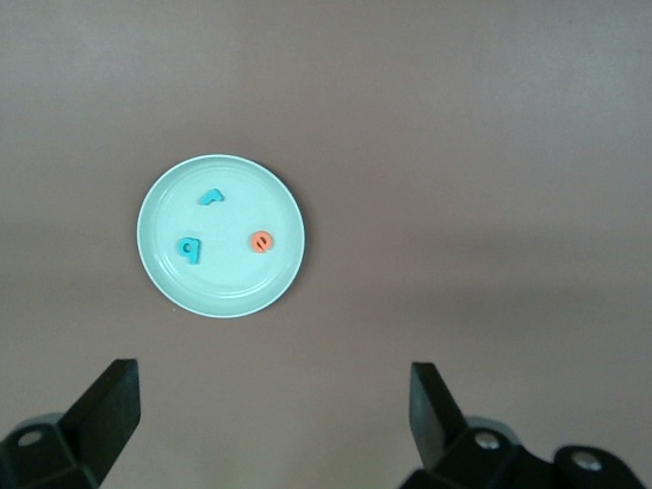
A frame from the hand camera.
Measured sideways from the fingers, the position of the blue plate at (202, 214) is 11.6 centimeters to the left.
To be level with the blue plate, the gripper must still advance 40.2 centimeters.
